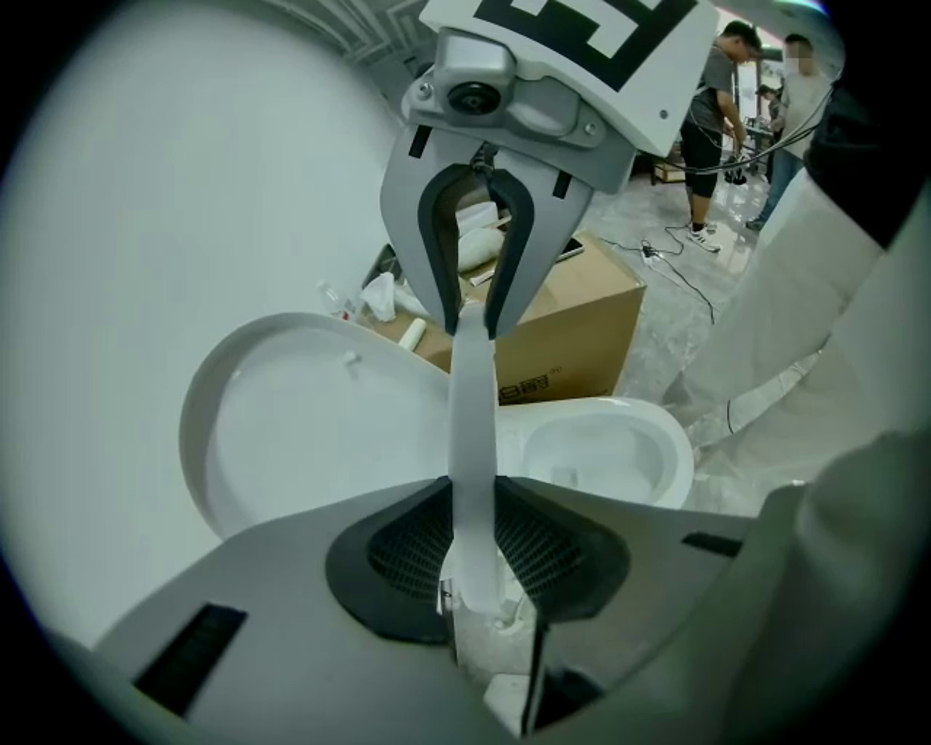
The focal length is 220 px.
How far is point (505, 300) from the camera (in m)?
0.12
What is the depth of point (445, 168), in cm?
7.9
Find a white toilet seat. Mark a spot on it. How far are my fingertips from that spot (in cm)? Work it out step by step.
Where the fingertips would meet: at (482, 470), depth ≈ 11.0 cm
White toilet seat: at (472, 437), depth ≈ 11.3 cm
Forward = object depth − fingertip depth = 11.3 − 11.0 = 0.3 cm
Right of the fingertips ≈ -0.6 cm
Down from the fingertips ≈ -1.8 cm
Distance = √(forward² + right² + down²) = √(0.3² + (-0.6)² + (-1.8)²) = 1.9 cm
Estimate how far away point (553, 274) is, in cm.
49.2
